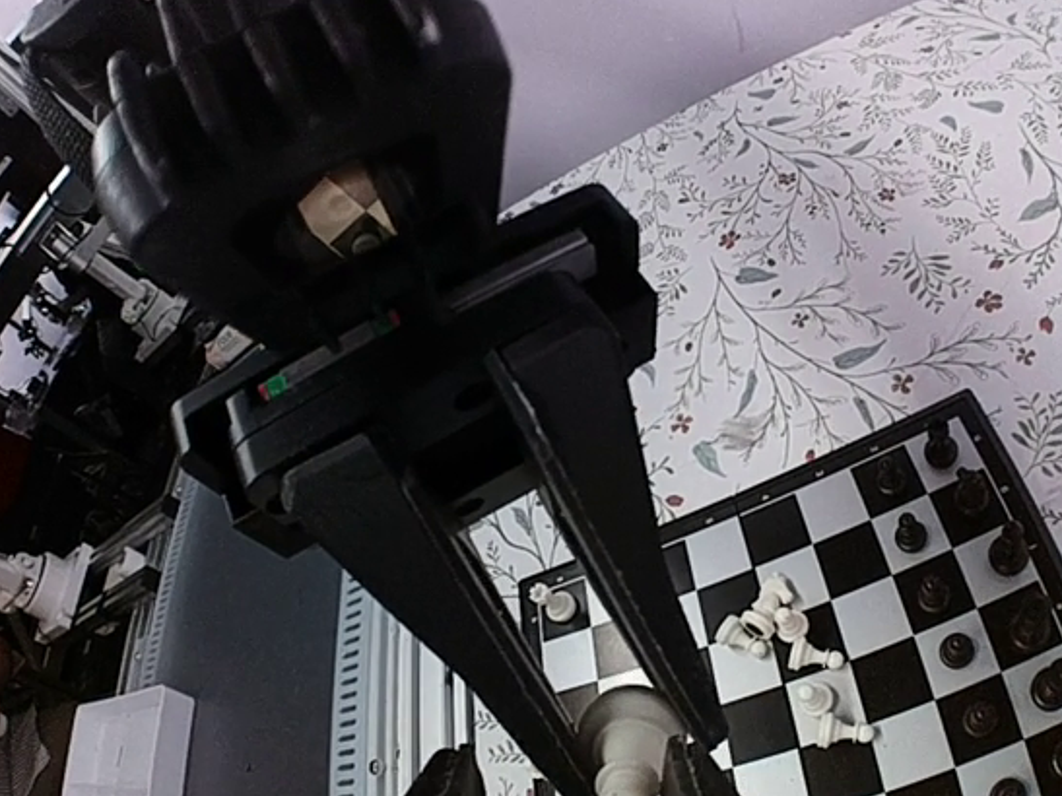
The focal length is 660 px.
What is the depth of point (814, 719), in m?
0.261
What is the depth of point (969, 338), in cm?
32.8
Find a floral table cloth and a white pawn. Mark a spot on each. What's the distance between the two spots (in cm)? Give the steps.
Floral table cloth: pixel (925, 210), depth ~ 39.0 cm
White pawn: pixel (558, 602), depth ~ 36.3 cm
Gap in the image plane ~ 35.4 cm
Depth gap = 39.0 - 36.3 = 2.7 cm
Straight-line distance = sqrt(gap in the image plane**2 + depth gap**2) = sqrt(35.4**2 + 2.7**2) = 35.5 cm
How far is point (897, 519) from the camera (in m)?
0.288
